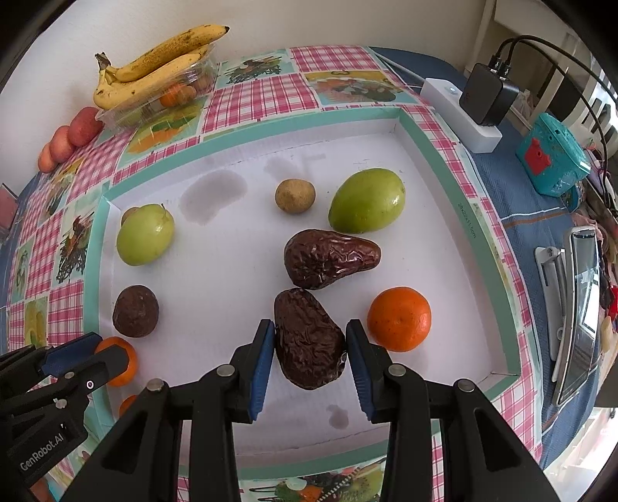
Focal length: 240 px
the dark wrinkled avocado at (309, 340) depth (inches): 4
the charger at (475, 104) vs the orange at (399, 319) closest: orange
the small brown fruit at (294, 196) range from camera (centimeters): 15
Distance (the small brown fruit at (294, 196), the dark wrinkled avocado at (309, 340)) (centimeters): 9
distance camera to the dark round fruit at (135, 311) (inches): 5
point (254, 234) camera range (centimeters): 16
